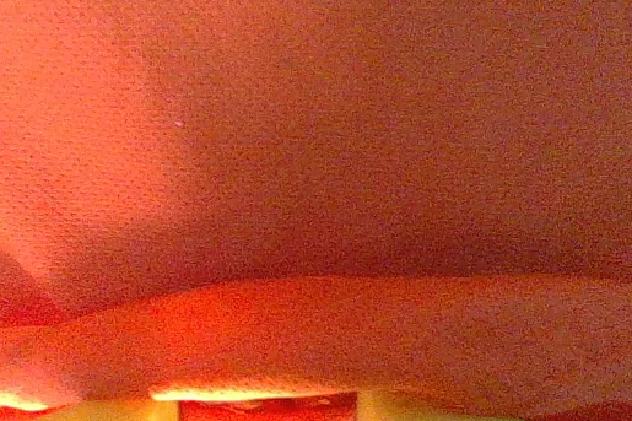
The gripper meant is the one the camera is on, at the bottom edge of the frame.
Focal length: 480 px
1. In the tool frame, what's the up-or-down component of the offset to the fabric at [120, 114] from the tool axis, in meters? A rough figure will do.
0.05 meters up
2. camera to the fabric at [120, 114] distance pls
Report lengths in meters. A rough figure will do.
Roughly 0.09 meters
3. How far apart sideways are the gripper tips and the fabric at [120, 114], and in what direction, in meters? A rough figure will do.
0.03 meters left
